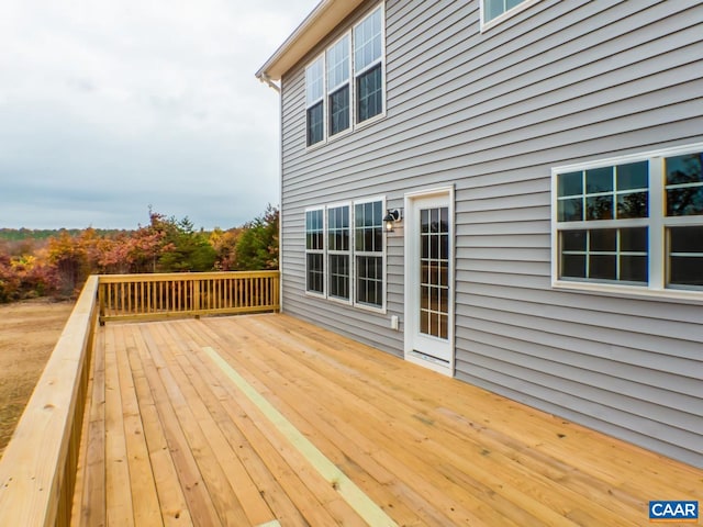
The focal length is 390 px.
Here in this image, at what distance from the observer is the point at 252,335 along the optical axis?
6074 mm

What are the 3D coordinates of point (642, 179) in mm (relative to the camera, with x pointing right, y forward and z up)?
(1887, 2551, 546)

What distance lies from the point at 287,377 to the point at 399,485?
6.90ft

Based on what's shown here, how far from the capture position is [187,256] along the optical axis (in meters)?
11.5

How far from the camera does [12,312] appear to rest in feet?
33.2

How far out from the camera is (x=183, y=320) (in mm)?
7473

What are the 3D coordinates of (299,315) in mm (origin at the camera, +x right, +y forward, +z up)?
(-999, 7516, -999)

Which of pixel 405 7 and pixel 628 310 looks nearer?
pixel 628 310

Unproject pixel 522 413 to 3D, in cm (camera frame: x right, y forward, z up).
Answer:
(138, 318, -121)

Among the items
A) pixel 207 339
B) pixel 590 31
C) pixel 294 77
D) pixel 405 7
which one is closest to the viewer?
pixel 590 31

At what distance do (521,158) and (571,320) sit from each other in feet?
4.52

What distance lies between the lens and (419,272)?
4629mm

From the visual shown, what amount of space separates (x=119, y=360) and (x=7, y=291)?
389 inches

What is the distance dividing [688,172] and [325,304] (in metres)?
5.05

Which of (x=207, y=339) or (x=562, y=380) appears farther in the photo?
(x=207, y=339)

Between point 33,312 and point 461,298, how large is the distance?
1124 cm

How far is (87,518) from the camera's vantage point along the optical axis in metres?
1.94

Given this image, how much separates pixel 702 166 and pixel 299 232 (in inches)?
238

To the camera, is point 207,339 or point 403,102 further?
point 207,339

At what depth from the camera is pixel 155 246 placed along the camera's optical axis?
36.9 ft

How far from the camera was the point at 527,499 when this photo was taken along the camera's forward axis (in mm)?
2064

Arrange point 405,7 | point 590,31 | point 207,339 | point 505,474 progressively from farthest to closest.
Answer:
point 207,339 → point 405,7 → point 590,31 → point 505,474

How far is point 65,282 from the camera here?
1177 centimetres
